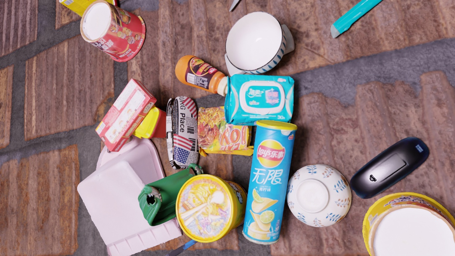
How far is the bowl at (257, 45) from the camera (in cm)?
63.3
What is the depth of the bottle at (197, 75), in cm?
71.1
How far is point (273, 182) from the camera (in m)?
0.54
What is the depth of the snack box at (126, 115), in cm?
71.8
